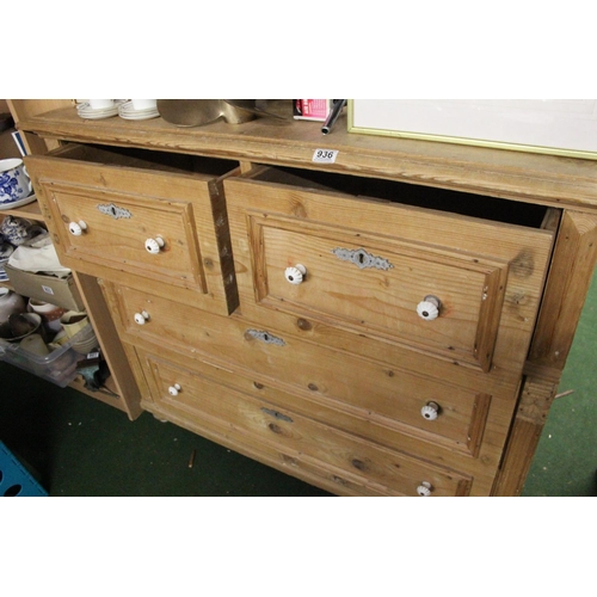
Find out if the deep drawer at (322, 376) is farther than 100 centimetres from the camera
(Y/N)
Y.

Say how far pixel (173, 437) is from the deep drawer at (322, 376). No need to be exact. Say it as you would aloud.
Sixty-one centimetres.

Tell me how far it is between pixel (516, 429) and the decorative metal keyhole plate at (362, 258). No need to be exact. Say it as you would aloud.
Forty centimetres.

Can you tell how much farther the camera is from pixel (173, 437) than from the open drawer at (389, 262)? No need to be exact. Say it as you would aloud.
Seventy-three centimetres.

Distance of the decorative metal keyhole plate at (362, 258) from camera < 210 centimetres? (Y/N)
Y.

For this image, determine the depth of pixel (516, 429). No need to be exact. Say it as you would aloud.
One hundred twenty-eight centimetres.

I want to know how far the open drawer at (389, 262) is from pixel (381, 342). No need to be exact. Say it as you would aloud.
Sixteen centimetres.

